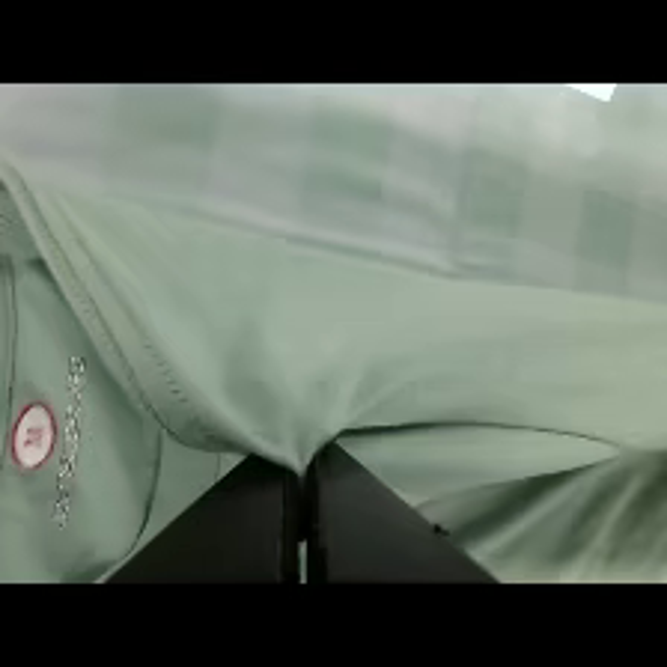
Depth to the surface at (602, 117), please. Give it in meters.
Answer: 0.371 m or so.
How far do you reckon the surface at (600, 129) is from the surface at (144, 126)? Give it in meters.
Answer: Around 0.238 m.
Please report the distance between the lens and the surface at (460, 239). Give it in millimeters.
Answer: Somewhere near 334 mm.
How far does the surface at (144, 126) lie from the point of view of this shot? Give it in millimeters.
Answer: That's 268 mm.
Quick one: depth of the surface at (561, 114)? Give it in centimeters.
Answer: Roughly 35.9 cm.
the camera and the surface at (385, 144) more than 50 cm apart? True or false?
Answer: False.
